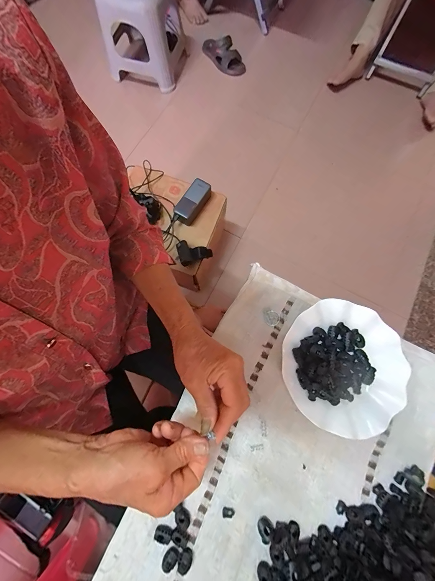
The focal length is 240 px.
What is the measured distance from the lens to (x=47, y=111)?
0.586 ft

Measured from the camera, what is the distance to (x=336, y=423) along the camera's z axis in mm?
355

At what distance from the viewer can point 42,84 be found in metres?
0.169

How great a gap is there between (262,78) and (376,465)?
1.680 m

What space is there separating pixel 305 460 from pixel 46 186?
1.501ft

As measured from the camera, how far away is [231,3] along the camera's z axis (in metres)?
1.134

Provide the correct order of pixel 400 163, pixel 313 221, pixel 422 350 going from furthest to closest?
pixel 313 221 → pixel 400 163 → pixel 422 350

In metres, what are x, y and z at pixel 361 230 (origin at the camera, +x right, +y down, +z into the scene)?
(0.857, -0.367, 1.396)

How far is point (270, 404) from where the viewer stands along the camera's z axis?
372 mm

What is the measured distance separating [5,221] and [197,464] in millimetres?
301

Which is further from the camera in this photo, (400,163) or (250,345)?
(400,163)

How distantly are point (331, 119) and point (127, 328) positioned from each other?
147.0cm

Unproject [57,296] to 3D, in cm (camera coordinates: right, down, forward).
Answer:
(-17.6, 0.5, 27.3)

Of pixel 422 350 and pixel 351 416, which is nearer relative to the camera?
pixel 351 416

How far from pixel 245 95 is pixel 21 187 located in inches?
62.62

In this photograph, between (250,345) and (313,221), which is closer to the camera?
(250,345)

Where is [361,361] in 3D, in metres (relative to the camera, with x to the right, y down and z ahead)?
(0.223, 0.106, 0.379)

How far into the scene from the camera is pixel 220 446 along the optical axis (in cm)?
36.0

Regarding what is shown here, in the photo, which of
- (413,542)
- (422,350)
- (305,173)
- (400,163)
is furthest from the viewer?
(305,173)

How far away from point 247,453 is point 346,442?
143mm

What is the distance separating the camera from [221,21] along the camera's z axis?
3.804ft

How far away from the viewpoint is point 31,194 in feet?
0.669

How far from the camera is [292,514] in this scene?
0.348 metres
